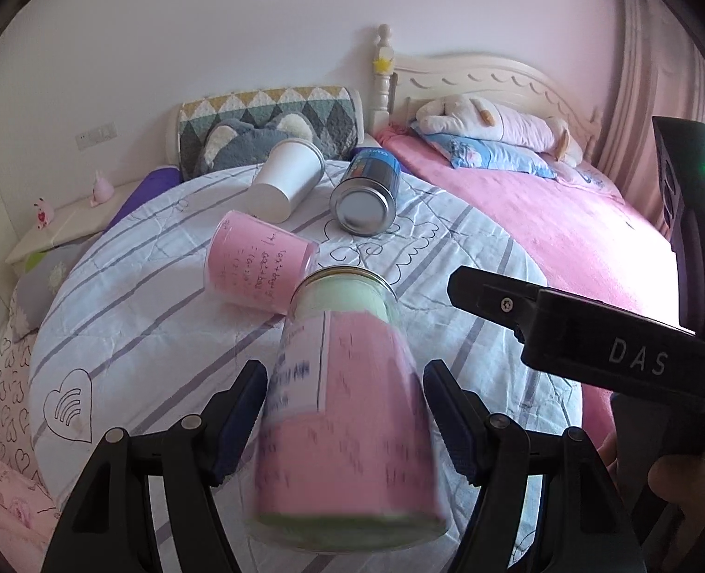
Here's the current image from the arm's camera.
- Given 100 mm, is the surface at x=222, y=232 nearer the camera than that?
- nope
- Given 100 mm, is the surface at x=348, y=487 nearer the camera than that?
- yep
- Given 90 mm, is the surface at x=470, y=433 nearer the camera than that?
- yep
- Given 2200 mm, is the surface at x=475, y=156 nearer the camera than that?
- yep
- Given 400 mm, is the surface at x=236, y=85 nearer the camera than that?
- nope
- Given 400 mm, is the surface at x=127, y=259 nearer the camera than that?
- yep
